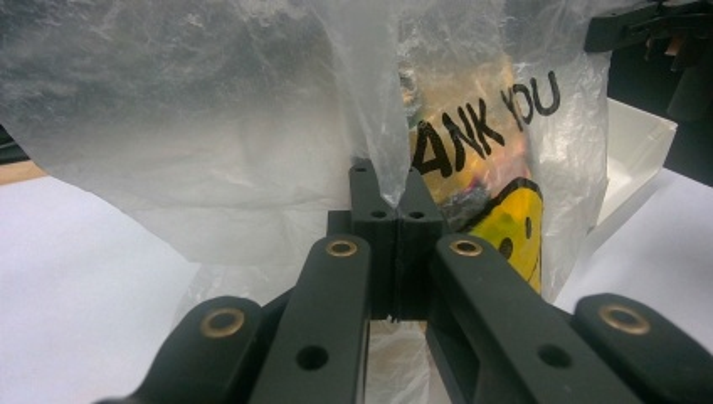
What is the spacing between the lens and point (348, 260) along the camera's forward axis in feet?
0.237

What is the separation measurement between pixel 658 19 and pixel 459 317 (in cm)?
28.1

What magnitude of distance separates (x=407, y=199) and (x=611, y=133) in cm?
60.4

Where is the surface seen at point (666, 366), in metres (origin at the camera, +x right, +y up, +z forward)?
(0.042, -0.022, 0.049)

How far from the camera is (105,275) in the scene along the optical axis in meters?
0.282

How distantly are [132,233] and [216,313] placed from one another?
314mm

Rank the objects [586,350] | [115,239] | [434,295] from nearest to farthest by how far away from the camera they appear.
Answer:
[586,350] < [434,295] < [115,239]

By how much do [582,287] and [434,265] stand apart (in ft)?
1.140

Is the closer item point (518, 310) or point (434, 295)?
point (518, 310)

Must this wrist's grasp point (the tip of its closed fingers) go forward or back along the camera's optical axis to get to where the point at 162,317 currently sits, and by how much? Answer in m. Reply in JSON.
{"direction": "forward", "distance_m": 0.155}

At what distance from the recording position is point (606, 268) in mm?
375

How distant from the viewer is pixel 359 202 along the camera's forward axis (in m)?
0.092

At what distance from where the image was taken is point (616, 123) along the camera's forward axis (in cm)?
54.8

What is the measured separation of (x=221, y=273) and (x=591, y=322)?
0.276m

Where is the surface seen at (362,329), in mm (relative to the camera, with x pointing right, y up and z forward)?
(1, -19, 56)

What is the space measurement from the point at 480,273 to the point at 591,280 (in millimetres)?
364

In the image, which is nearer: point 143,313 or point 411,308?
point 411,308

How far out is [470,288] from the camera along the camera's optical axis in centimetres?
6.3

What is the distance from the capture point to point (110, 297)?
0.269 m

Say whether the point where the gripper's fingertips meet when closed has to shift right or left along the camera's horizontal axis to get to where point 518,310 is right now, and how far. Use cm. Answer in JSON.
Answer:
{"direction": "right", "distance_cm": 2.1}

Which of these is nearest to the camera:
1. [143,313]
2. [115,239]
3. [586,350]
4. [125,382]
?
[586,350]

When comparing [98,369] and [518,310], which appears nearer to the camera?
[518,310]

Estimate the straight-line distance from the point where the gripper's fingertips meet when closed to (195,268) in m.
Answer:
0.244

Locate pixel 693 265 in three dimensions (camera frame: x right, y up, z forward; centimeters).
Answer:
(37.3, -6.9, 40.1)

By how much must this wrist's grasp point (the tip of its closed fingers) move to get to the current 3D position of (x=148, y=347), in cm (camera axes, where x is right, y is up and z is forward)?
(-14.4, -10.2, 13.6)

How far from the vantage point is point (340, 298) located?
0.203ft

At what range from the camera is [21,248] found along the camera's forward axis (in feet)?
0.953
